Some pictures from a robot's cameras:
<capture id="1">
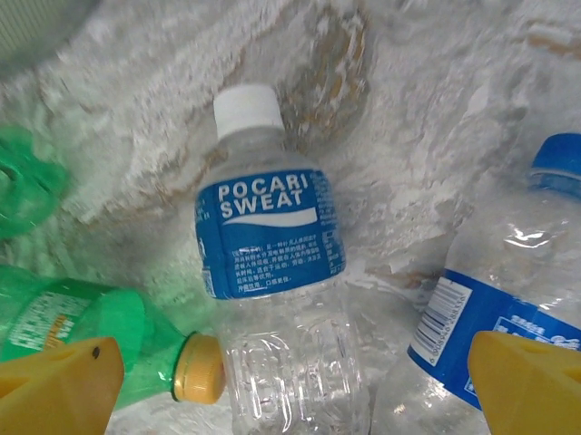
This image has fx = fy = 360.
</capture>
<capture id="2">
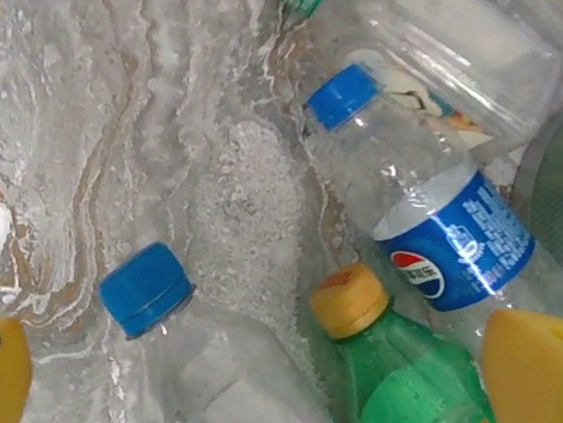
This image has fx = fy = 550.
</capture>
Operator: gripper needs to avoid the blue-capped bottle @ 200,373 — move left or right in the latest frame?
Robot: right
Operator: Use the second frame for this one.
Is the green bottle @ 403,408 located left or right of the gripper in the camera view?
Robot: right
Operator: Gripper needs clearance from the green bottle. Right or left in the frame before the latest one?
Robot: right
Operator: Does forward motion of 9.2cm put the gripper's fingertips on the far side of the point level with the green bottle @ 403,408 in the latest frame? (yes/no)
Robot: yes
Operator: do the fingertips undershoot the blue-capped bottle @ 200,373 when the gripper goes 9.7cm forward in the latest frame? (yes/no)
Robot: no
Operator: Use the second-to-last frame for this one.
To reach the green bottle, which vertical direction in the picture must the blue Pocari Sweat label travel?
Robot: down
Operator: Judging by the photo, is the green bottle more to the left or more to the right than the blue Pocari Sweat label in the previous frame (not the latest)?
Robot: left
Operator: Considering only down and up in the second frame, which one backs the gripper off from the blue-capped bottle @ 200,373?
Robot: up
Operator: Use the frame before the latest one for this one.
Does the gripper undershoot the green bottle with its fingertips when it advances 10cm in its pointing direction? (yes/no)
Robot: no
